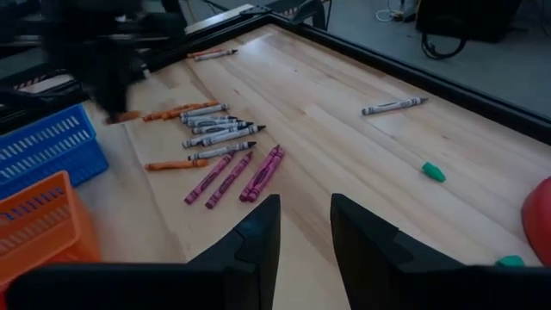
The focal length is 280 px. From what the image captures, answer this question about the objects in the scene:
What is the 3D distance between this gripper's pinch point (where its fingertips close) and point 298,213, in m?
0.188

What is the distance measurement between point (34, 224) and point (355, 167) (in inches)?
14.46

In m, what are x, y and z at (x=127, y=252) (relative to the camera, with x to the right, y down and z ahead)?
(-0.157, 0.101, 0.289)

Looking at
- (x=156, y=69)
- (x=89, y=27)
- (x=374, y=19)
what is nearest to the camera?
(x=89, y=27)

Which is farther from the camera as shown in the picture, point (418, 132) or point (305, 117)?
point (305, 117)

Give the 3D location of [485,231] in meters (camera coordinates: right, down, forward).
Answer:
(0.186, 0.068, 0.251)

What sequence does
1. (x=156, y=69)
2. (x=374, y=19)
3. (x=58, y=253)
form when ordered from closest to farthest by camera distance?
1. (x=58, y=253)
2. (x=156, y=69)
3. (x=374, y=19)

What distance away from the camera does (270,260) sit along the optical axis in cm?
7.3

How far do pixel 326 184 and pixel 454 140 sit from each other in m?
0.165

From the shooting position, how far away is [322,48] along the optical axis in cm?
54.2

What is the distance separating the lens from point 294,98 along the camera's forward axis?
17.31 inches

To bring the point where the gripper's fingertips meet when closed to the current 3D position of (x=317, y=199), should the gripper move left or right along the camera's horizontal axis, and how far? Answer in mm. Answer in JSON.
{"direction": "right", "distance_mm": 31}

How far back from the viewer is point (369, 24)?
2503mm

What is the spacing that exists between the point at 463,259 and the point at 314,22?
1.846 feet

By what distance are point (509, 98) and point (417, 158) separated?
5.714 feet

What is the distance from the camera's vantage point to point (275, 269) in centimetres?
8.3

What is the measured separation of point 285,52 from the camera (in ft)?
1.818

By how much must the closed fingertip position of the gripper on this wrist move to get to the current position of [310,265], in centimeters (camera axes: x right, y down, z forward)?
(1.8, 8.0, 14.2)

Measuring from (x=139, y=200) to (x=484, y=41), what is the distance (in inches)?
99.23

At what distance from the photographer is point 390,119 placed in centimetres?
37.3

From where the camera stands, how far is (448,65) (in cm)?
188.1

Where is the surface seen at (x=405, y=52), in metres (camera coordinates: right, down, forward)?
(0.943, -0.775, 2.078)

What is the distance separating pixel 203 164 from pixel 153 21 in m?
0.170

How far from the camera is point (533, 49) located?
187.0 centimetres

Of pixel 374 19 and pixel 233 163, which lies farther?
pixel 374 19

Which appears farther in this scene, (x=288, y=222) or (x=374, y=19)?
(x=374, y=19)

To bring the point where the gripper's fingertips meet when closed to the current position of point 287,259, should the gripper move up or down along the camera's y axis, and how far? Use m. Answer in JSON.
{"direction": "down", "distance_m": 0.077}
